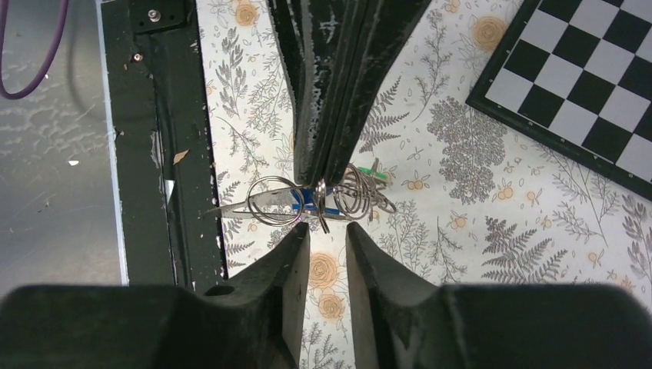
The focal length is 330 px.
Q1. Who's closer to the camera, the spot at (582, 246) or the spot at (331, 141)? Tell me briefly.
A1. The spot at (331, 141), it seems.

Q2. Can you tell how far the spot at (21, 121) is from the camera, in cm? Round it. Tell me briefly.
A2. Approximately 42 cm.

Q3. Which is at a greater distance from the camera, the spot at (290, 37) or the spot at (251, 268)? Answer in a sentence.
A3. The farther one is the spot at (290, 37).

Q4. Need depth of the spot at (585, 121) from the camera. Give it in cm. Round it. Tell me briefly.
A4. 33 cm.

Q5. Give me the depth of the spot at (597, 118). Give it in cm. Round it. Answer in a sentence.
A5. That's 33 cm.

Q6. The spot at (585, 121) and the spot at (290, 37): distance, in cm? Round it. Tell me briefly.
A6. Straight line: 35 cm.

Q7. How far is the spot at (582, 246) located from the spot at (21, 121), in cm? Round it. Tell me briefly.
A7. Around 69 cm.

